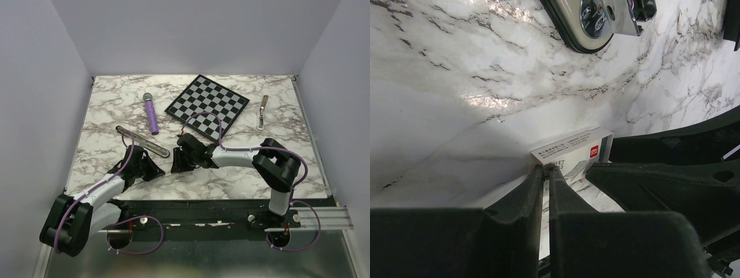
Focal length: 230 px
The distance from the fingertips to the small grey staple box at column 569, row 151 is 19 millimetres.
